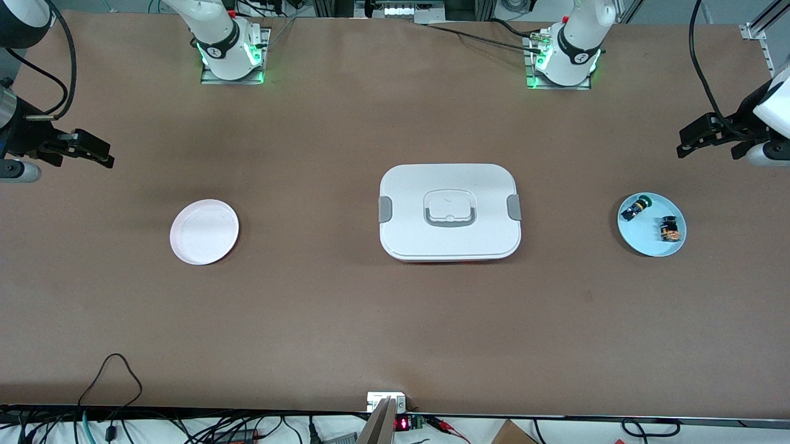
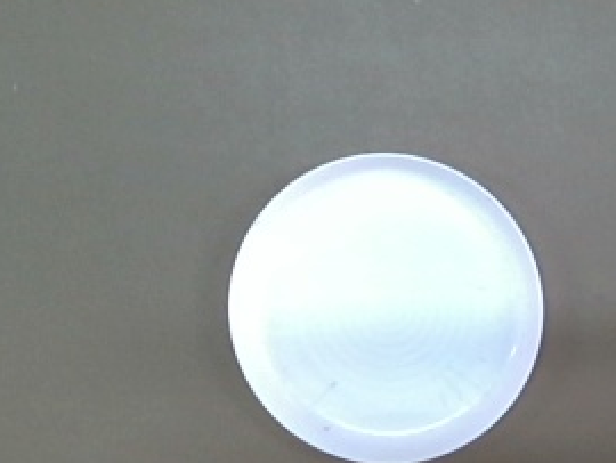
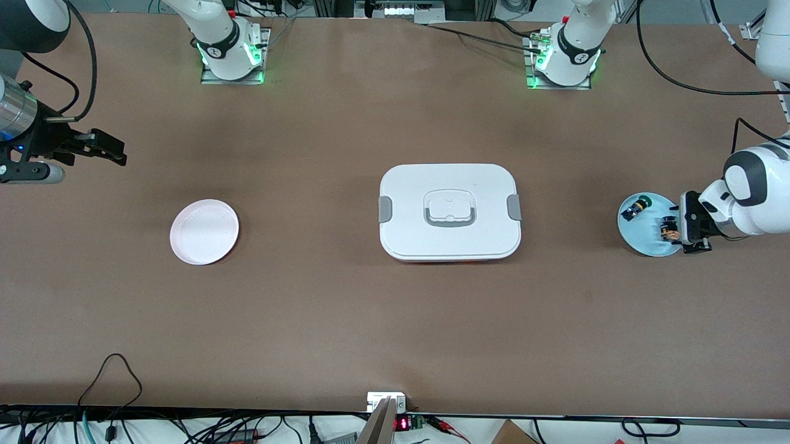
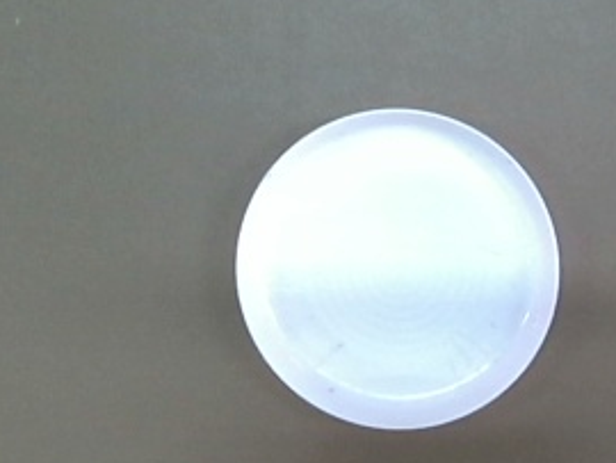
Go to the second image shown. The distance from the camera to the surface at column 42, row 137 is 56.2 cm.
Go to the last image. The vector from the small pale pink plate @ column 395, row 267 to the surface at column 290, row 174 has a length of 7.8 cm.
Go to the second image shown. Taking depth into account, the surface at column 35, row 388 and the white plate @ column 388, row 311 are 22.5 cm apart.
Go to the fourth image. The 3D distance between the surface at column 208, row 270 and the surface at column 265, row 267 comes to 3.9 cm.
